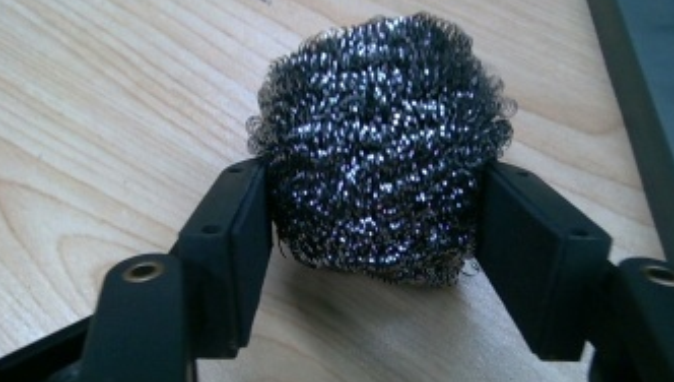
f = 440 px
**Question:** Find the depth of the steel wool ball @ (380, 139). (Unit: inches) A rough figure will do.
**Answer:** 3 in

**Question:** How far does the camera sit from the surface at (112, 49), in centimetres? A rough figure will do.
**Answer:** 15 cm

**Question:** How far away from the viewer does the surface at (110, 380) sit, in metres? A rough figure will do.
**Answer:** 0.05 m

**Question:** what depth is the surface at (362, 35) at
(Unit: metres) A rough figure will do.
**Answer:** 0.09 m

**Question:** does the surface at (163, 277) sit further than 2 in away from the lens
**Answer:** yes

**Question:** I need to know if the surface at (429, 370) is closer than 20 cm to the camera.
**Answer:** yes

